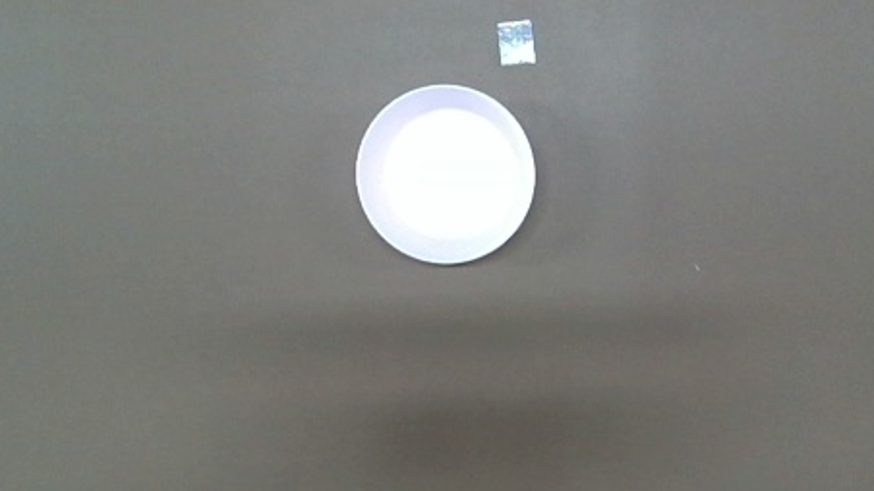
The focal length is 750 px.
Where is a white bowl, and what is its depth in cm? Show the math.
Pixel: (447, 163)
Endpoints: (382, 110), (508, 236)
Size in the image = √((508 - 382)² + (236 - 110)²) = 178 px
True size ≈ 12.4 cm
Distance from the camera = focal length · true size / size in the image = 750 · 12.4 / 178 = 52.2 cm
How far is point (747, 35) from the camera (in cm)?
53.0
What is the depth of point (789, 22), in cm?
52.9
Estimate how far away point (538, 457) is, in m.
0.569
